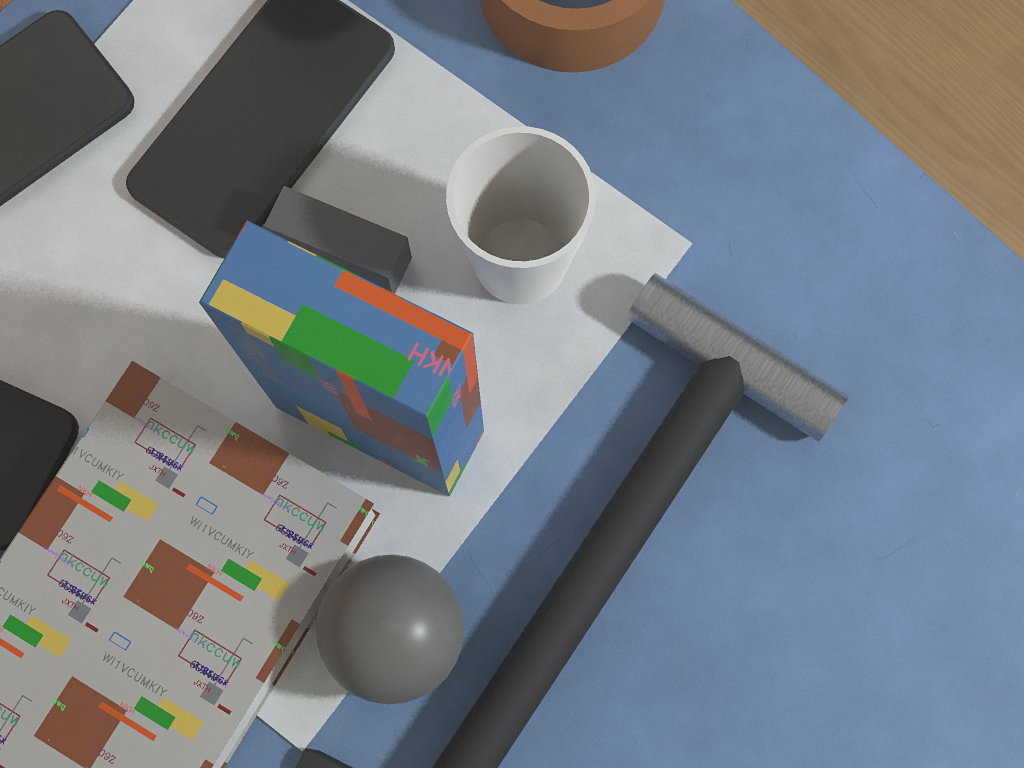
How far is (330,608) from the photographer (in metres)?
0.66

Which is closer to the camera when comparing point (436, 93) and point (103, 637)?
point (103, 637)

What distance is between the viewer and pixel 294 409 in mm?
710

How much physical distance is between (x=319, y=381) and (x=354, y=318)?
4.7 cm

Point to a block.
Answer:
(341, 238)

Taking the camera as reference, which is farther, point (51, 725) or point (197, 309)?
point (197, 309)

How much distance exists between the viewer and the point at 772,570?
72.3cm

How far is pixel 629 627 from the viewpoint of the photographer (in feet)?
2.35

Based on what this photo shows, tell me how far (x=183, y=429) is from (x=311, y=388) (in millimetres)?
110

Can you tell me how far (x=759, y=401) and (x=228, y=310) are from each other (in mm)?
281

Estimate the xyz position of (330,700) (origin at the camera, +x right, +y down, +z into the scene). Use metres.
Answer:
(-0.085, 0.148, 0.708)

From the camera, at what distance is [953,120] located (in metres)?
1.56

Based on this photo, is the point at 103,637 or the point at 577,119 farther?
the point at 577,119

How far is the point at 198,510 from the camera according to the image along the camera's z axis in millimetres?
695

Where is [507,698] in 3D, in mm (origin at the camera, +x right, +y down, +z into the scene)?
(-2, 142, 682)

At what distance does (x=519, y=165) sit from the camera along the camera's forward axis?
2.308ft

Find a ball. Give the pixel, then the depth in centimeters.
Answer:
[389, 629], 64.9 centimeters

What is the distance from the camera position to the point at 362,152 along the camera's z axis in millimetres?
770

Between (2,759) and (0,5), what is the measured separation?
933mm
